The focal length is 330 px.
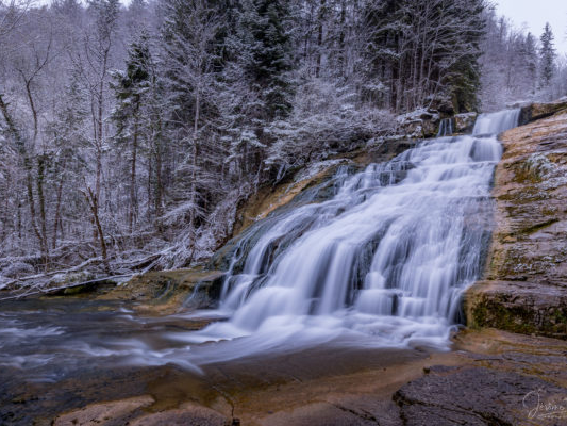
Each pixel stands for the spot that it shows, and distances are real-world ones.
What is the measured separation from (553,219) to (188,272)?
7.72 m

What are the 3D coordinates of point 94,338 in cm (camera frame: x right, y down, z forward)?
(-273, 181, 479)

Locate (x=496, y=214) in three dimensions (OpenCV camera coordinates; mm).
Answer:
(3380, 25, 5146)

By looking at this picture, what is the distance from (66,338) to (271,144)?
35.1ft

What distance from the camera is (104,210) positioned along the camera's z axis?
1654 centimetres

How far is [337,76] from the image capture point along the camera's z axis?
1712cm

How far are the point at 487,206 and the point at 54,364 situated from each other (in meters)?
6.45

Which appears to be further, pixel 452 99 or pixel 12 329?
pixel 452 99

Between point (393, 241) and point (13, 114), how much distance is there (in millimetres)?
14654

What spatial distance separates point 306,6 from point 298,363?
70.4ft

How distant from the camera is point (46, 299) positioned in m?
8.27

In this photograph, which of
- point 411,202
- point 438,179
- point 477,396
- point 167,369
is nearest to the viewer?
point 477,396

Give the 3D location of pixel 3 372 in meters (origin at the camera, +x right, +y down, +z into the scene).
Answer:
(-2.83, 1.61, 3.37)

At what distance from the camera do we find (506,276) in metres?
4.07

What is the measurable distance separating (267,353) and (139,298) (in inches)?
214

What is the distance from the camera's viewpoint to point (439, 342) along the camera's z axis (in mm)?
3701

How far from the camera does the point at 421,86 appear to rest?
1783 centimetres

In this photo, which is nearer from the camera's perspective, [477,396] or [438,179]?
[477,396]

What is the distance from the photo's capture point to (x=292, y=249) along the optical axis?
22.6ft

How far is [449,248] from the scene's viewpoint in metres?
5.00

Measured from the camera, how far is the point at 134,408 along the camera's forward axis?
2299 millimetres

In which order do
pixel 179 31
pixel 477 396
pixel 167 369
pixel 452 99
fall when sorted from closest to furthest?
pixel 477 396 → pixel 167 369 → pixel 179 31 → pixel 452 99
